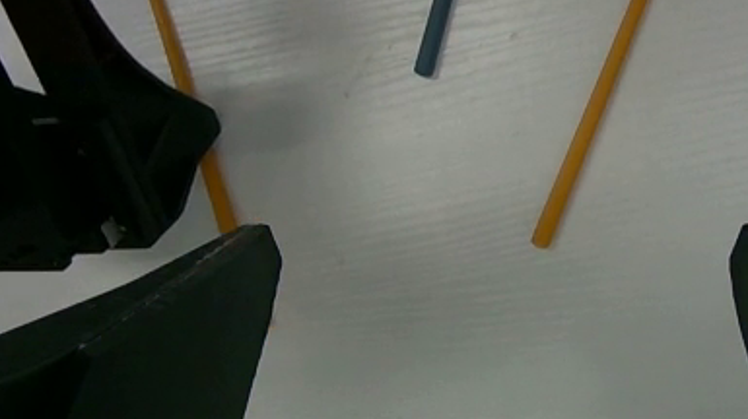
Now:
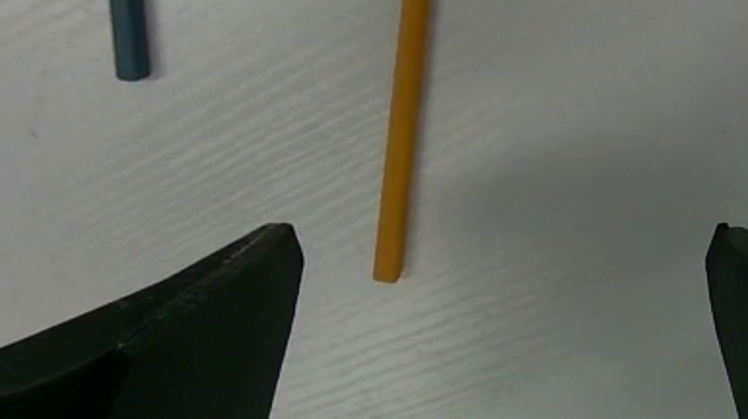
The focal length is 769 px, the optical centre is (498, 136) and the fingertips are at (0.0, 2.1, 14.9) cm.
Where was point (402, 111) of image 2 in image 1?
[582, 137]
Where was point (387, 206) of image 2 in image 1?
[553, 196]
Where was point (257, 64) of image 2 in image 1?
[499, 86]
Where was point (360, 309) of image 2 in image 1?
[516, 260]
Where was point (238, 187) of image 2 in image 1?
[460, 161]
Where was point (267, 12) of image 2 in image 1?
[515, 55]
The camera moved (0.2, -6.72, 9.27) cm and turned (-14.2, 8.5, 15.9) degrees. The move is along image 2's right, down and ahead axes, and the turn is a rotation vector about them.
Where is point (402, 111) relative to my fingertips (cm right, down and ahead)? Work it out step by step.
Same point in image 1: (582, 137)
Lens distortion: small
Without the rotation = (582, 137) rotated by (14.2, -8.5, -15.9) degrees = (439, -63)
Disparity in y = -63 - 111 = -174 px
Pixels from centre = -63 - 136 = -199 px
Depth = (focal length * move down - pixels from centre * move ahead) / disparity = (769 * (-6.72) - (-199) * 9.27) / (-174) = (-5167.68 - (-1844.73)) / (-174) = -3322.95 / (-174) = 19.1 cm
Right of the camera = (x - centre x) * depth / focal length = (402 - 498) * 19.1 / 769 = -2.4 cm
Down from the camera = (y - centre y) * depth / focal length = (111 - 136) * 19.1 / 769 = -0.6 cm
From the fingertips = (right, down, depth) - fingertips = (-2.4, -0.6, 19.1) - (0.0, 2.1, 14.9) = (-2.4, -2.7, 4.2) cm
If I closed now, would that point be between the fingertips? no
